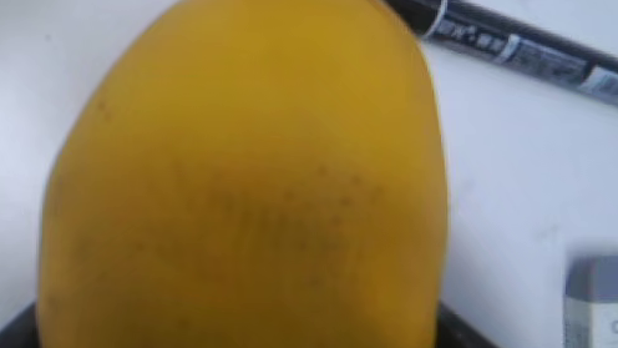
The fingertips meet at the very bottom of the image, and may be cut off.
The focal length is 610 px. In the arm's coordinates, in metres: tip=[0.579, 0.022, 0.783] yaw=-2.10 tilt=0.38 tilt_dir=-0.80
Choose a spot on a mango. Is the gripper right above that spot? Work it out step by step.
Mango: pixel (248, 231)
Going straight down, the gripper lands at: (232, 334)
Error right in the image: about -0.004 m
Error up in the image: about 0.024 m
Image right, in the arm's axes = (cos(yaw), sin(yaw)) = (cos(-2.10), sin(-2.10)) = (-0.505, -0.863)
Image up, in the arm's axes = (-sin(yaw), cos(yaw)) = (0.863, -0.505)
Move = error right * image right + error up * image up = -0.004 * (-0.505, -0.863) + 0.024 * (0.863, -0.505) = (0.023, -0.009) m
Target = tip + move = (0.579, 0.022) + (0.023, -0.009) = (0.602, 0.013) m
Distance to move = sqrt(0.023^2 + (-0.009)^2) = 0.025 m
Lined up (within 0.02 m)? 0.025 >= 0.02, so no
